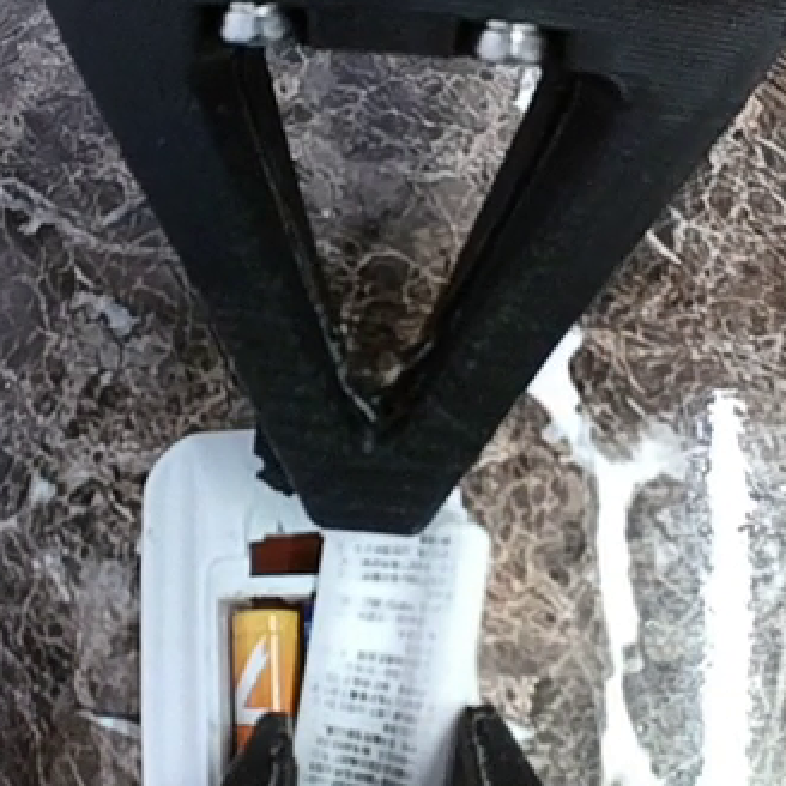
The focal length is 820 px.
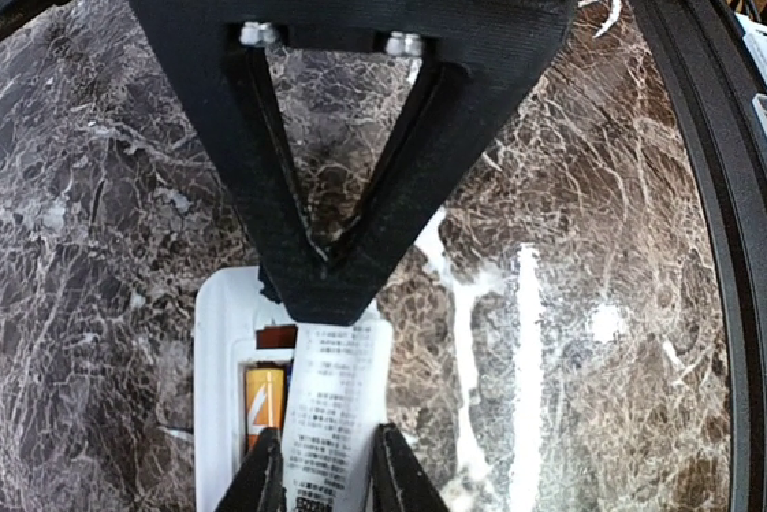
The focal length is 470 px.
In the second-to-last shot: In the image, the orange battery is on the left.
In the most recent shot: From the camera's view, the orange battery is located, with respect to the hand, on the left.
